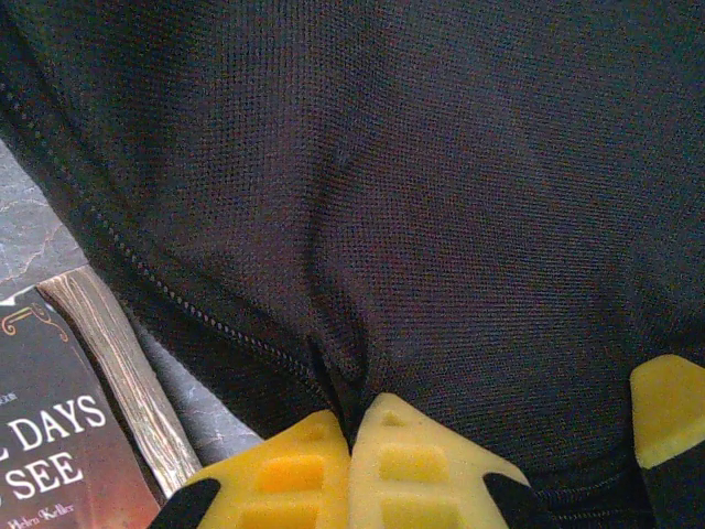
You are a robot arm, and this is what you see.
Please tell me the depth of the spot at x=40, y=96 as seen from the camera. ~4.3 in
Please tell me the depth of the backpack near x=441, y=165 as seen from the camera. ~5.4 in
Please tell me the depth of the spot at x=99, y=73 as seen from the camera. ~4.4 in
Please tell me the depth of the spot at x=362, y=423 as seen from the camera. ~3.2 in
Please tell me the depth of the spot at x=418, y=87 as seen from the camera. ~5.1 in
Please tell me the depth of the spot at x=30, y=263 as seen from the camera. ~6.7 in
